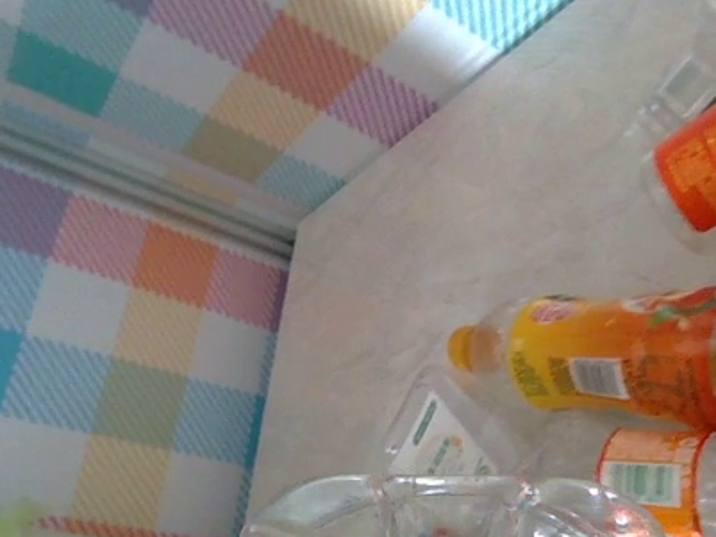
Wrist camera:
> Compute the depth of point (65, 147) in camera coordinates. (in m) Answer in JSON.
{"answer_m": 0.819}
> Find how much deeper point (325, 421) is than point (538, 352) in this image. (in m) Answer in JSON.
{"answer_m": 0.305}
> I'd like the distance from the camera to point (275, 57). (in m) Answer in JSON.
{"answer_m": 0.655}
